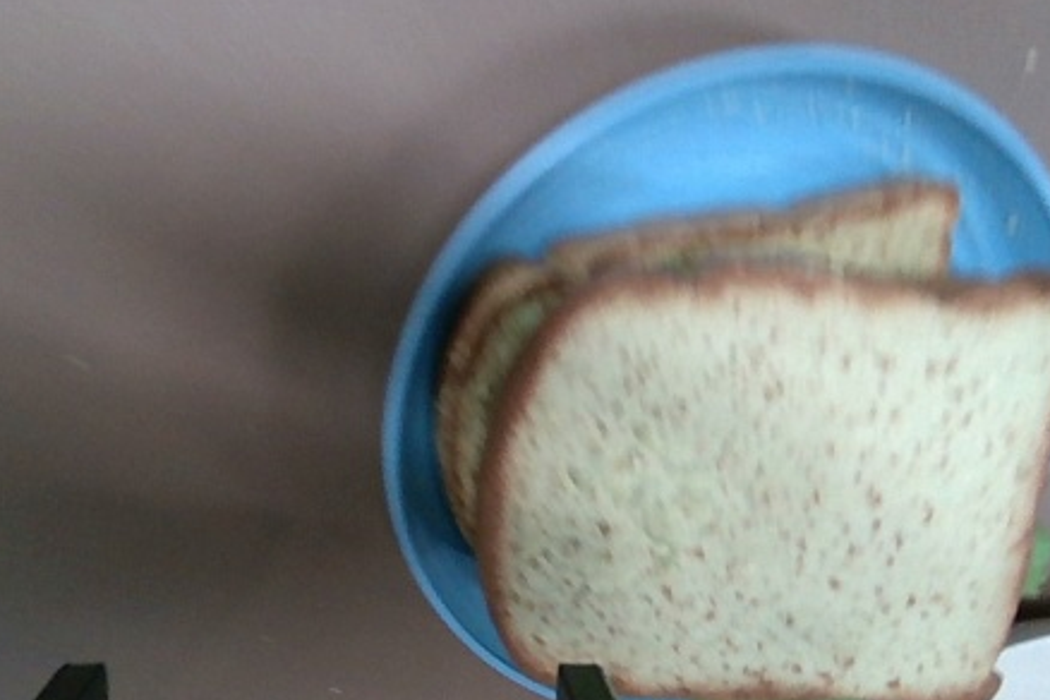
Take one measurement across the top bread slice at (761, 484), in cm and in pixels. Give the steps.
Real size: about 12.8 cm
Opposite edges: (482, 474), (1036, 494)
Size in pixels = sqrt((1036 - 482)^2 + (494 - 474)^2) = 554 px
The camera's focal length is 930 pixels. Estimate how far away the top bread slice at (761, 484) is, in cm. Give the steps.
Distance = focal length * real size / size in pixels = 930 * 12.8 / 554 = 21.5 cm
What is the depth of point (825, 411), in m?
0.203
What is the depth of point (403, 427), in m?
0.238
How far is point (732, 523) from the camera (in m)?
0.213
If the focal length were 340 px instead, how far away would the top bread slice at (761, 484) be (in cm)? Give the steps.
Distance = focal length * real size / size in pixels = 340 * 12.8 / 554 = 7.9 cm
